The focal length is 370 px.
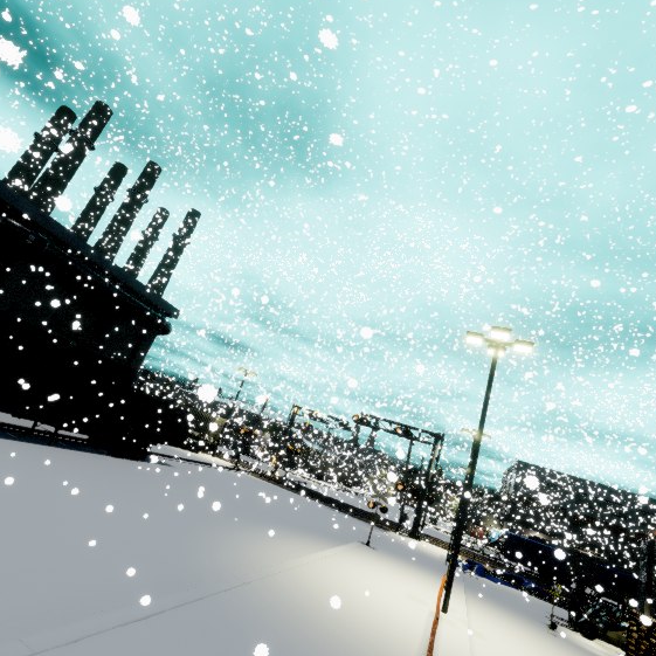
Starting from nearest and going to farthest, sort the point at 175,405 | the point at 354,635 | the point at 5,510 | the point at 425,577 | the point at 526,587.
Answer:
the point at 354,635
the point at 5,510
the point at 425,577
the point at 526,587
the point at 175,405

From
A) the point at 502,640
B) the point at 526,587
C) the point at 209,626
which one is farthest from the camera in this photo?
the point at 526,587

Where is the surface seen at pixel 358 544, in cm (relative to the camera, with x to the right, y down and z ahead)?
(150, 1094, 1853)

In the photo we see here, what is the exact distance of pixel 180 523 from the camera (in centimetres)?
1229

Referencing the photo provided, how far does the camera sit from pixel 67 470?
540 inches

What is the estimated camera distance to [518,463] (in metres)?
66.4

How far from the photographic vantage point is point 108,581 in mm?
6862

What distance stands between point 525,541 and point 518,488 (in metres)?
42.8

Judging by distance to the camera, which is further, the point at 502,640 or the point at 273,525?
the point at 273,525

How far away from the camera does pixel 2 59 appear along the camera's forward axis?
266 centimetres

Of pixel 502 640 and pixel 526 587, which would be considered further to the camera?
pixel 526 587

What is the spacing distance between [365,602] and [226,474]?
23026mm

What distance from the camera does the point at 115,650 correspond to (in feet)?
15.3

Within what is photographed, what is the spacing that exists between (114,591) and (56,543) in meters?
2.14

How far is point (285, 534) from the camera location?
53.2 ft

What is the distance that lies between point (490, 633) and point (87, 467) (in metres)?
16.5

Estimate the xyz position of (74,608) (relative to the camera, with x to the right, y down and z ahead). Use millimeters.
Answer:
(-4038, 4473, 5690)

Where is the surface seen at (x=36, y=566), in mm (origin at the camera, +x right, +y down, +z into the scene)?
(-5281, 4337, 6492)

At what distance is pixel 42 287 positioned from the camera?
72.3ft

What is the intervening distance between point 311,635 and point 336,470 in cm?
7135

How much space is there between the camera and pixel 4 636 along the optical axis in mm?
4583

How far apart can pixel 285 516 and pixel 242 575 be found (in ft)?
42.9

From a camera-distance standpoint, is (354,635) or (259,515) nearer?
(354,635)
